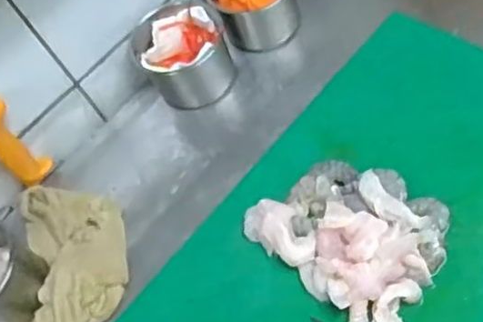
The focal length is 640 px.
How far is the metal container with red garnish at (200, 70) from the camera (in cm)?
89.8
